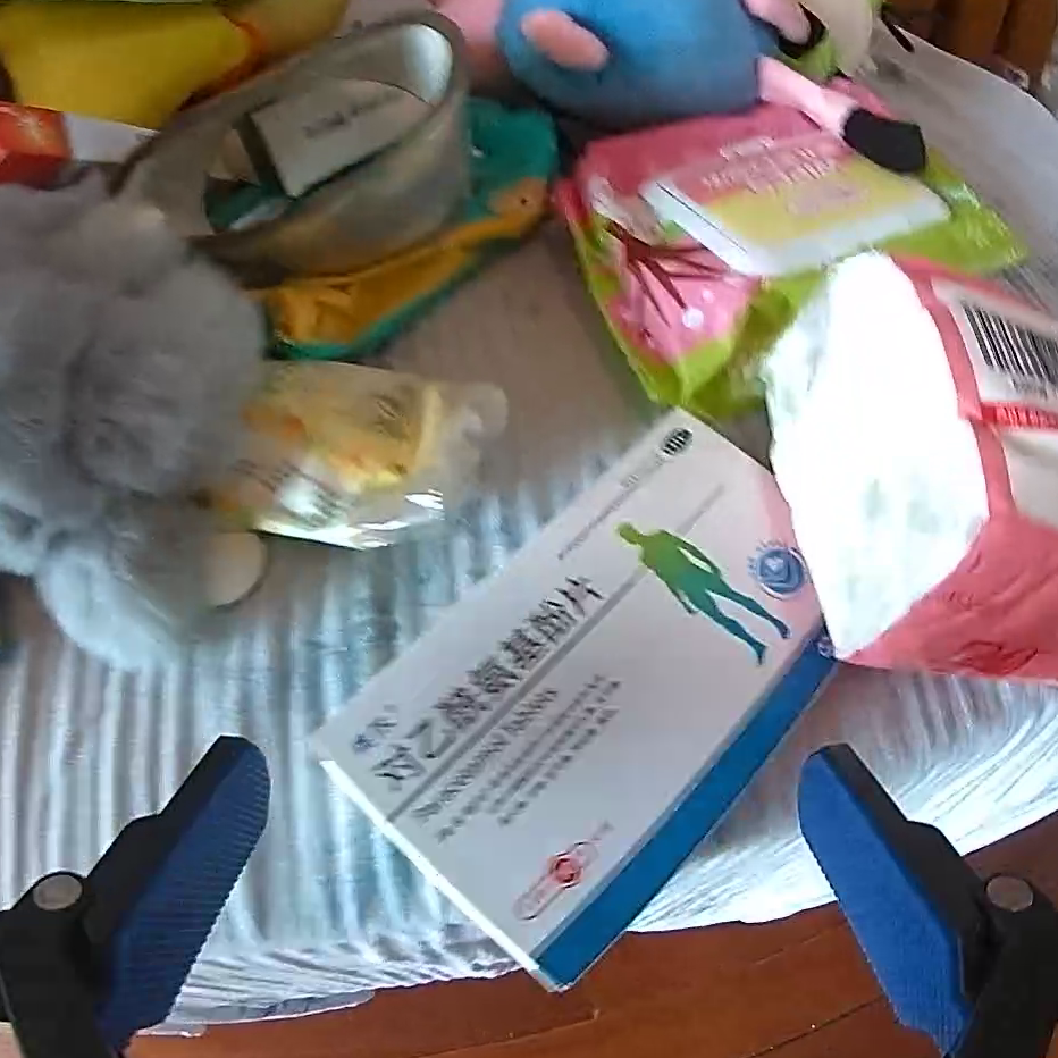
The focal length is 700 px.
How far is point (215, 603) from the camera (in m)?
0.157
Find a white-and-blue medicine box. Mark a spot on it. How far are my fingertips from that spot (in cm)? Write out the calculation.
Where the fingertips would meet: pixel (524, 732), depth: about 13.1 cm
White-and-blue medicine box: pixel (586, 682), depth: about 13.9 cm
Ahead = object depth - fingertip depth = 13.9 - 13.1 = 0.8 cm
Right of the fingertips: about 1.2 cm
Down from the fingertips: about -0.8 cm
Total distance = sqrt(ahead^2 + right^2 + down^2) = sqrt(0.8^2 + 1.2^2 + (-0.8)^2) = 1.6 cm
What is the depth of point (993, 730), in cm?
14.9
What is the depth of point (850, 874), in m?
0.086
